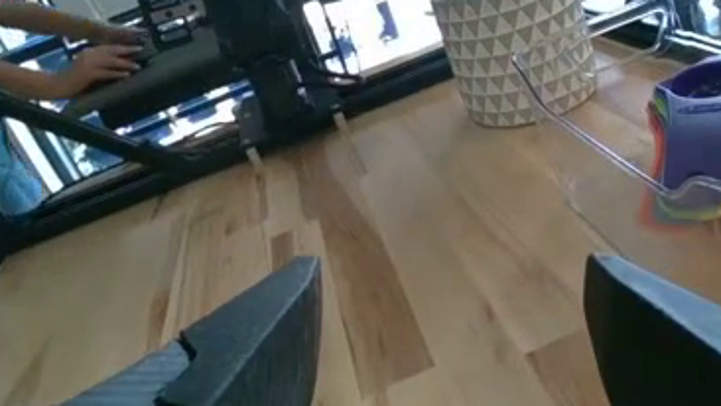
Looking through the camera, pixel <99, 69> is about 1.213 metres away.
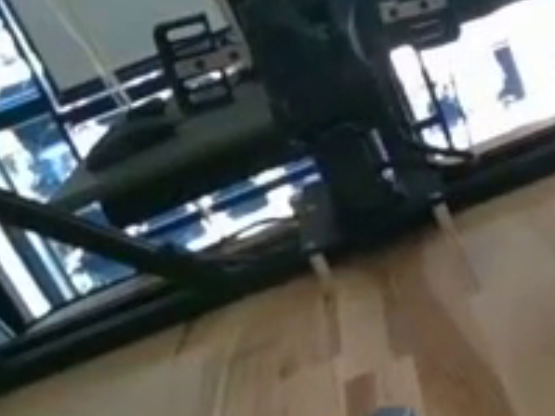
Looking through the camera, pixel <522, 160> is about 0.756 metres away.
